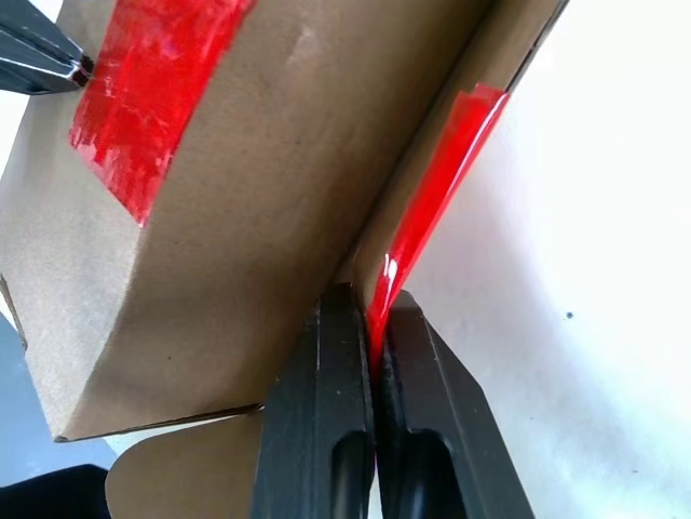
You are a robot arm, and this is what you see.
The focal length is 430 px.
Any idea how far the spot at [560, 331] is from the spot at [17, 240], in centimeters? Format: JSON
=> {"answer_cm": 15.0}
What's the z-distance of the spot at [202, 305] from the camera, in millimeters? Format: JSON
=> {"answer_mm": 85}
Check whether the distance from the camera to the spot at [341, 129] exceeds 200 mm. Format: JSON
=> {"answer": false}
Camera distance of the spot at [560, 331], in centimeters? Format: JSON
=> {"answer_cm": 10.3}
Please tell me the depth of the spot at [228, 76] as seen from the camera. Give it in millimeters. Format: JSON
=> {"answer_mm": 64}
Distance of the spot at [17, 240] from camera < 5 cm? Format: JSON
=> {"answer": false}
